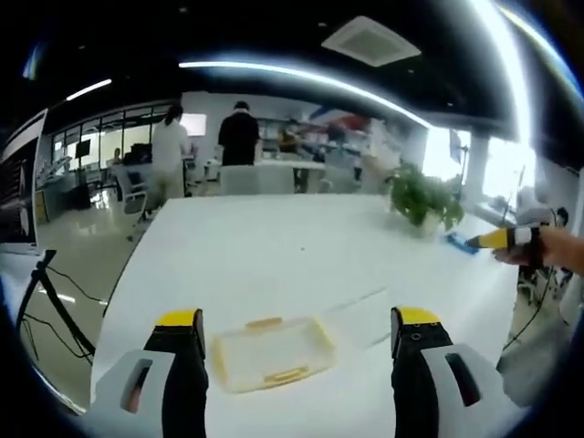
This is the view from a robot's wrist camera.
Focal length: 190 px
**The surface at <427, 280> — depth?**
43.1 cm

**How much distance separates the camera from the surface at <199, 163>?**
343.1 cm

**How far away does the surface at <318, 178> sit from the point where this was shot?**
344.0 cm

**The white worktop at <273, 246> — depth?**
55.5 cm

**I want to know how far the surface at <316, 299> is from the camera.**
36.6 cm

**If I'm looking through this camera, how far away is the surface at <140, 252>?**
42.0 cm

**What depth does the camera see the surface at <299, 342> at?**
26.6 cm

